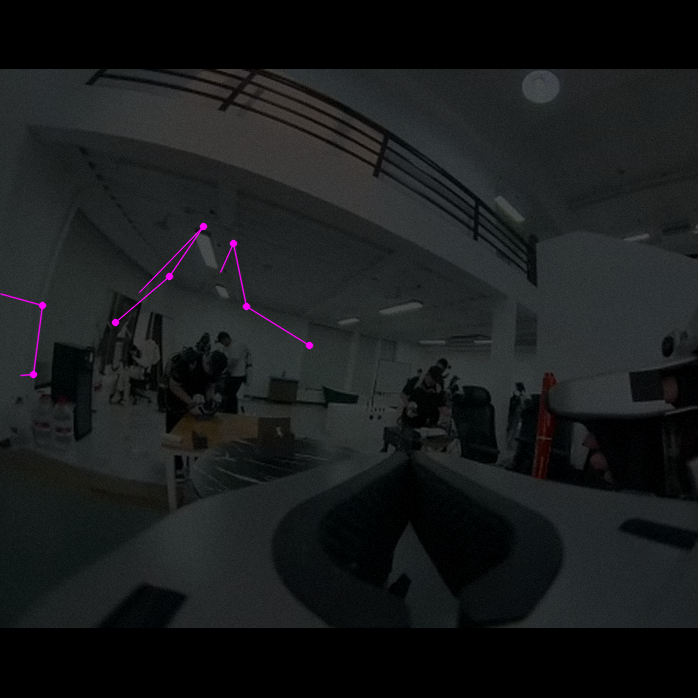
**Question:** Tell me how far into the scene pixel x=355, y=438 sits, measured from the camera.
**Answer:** 16.2 ft

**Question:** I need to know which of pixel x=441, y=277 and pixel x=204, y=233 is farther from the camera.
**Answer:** Pixel x=441, y=277

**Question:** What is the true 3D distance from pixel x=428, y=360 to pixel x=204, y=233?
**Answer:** 20.0 ft

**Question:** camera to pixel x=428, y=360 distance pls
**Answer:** 22.1 ft

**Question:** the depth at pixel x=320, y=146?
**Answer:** 6.5 ft

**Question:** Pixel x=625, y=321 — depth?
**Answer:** 6.2 ft

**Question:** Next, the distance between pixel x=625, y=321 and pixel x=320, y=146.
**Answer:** 14.7 ft

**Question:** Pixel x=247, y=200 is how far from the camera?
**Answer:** 7.6 ft

